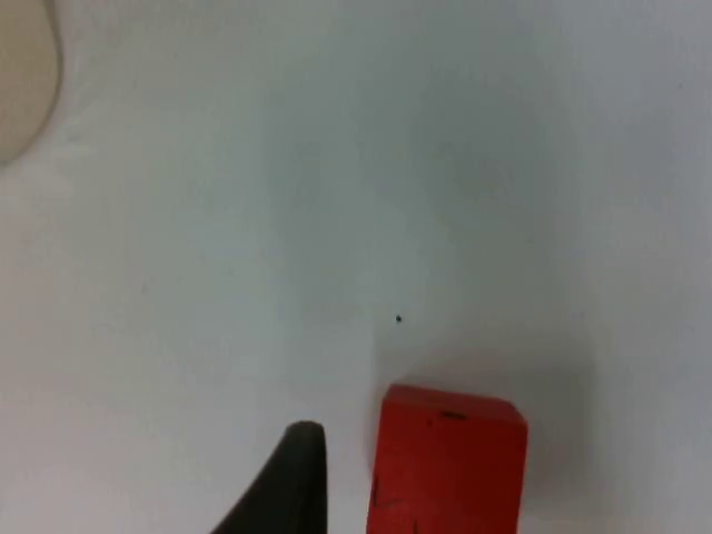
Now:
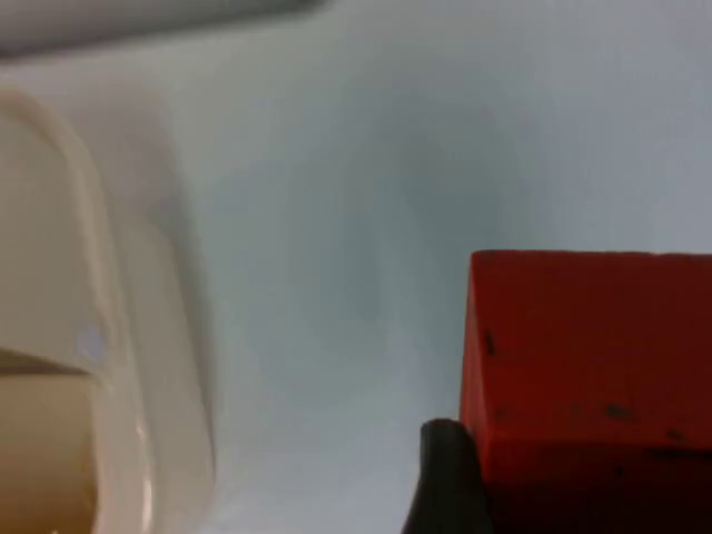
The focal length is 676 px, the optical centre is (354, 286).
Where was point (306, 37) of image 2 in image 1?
out of view
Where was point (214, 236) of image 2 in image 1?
out of view
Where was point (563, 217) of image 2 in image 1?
out of view
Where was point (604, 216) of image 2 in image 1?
out of view
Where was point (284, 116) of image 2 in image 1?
out of view
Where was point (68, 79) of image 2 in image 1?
out of view
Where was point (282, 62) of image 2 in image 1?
out of view
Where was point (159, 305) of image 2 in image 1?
out of view
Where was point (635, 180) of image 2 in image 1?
out of view
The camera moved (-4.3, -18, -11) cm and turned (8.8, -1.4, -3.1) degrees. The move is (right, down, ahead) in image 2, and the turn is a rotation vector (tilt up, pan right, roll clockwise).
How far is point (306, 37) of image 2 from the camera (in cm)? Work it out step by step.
Same point in image 1: out of view, so can't triangulate
Depth ≈ 47.2 cm
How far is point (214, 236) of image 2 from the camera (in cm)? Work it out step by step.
Same point in image 1: out of view, so can't triangulate
Depth ≈ 44.7 cm
